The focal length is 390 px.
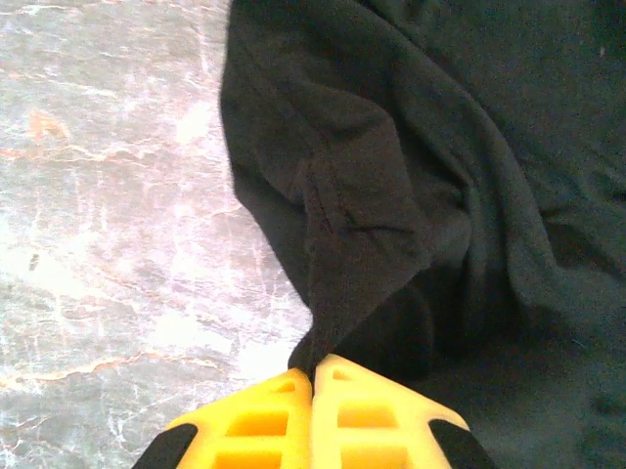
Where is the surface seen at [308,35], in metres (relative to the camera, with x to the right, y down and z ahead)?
(0.000, -0.098, 0.188)

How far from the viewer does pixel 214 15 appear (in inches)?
7.30

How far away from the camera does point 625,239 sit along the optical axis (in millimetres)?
181

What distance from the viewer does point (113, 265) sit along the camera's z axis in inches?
8.18

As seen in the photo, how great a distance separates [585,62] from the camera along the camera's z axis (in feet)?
0.597

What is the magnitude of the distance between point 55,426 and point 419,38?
0.293 m

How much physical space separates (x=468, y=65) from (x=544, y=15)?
1.58 inches

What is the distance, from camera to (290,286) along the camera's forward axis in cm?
20.8

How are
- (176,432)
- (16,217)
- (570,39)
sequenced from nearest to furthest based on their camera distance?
(176,432)
(570,39)
(16,217)

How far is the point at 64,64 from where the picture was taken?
0.190 m

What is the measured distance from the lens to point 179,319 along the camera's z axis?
213 mm

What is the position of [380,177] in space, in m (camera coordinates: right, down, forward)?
(0.033, -0.026, 0.175)

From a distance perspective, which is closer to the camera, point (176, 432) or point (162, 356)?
point (176, 432)

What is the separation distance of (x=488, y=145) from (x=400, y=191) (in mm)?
50

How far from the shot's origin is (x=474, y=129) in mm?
183

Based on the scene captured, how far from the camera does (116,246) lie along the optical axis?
206 mm

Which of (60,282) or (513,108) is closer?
(513,108)

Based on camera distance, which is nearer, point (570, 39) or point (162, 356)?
point (570, 39)

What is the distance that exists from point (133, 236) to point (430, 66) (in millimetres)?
174

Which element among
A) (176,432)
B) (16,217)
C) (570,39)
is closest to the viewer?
(176,432)

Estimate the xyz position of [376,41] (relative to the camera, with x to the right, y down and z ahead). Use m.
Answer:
(0.032, -0.093, 0.182)

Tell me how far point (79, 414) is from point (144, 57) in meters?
0.204

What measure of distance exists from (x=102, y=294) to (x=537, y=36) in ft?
0.848
